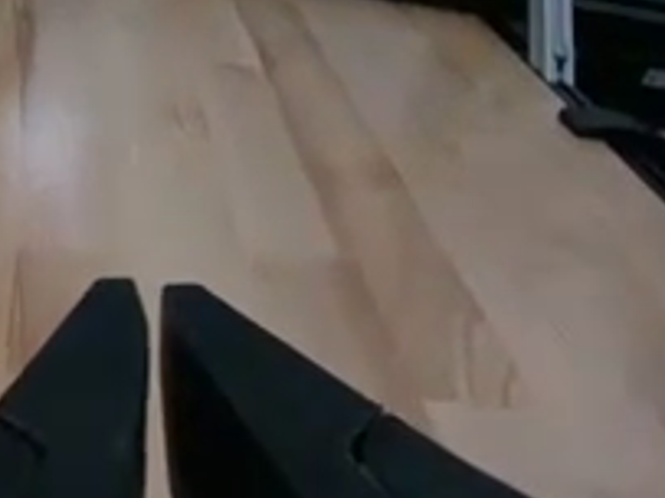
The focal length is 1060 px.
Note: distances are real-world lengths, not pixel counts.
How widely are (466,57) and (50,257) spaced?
396mm

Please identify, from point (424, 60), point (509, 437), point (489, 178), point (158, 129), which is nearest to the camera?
point (509, 437)

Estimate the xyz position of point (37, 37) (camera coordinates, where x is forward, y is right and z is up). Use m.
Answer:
(0.543, -0.155, 0.112)

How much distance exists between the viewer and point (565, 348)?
0.444 metres

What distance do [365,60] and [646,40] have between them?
11.05 inches

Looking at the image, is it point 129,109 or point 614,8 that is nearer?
point 129,109

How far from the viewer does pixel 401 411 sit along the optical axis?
1.232 ft

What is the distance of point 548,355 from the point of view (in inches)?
17.13

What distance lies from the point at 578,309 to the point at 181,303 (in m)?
0.388

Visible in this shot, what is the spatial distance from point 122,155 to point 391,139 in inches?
6.15

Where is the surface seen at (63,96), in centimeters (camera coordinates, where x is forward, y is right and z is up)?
(49.5, -12.8, 7.3)

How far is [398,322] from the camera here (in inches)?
16.55

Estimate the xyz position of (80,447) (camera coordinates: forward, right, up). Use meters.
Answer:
(0.070, -0.017, -0.013)

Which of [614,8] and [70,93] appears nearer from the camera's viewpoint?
[70,93]

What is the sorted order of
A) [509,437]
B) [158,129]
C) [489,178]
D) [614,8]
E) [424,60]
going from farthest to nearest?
[614,8], [424,60], [489,178], [158,129], [509,437]

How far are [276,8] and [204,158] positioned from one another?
0.784 ft

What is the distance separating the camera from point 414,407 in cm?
38.0

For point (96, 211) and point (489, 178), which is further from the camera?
point (489, 178)

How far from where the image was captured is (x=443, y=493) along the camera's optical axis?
0.070 m

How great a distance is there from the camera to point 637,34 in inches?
32.86

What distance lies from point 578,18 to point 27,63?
437 mm

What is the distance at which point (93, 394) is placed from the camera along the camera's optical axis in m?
0.078

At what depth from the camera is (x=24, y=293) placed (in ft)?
1.174
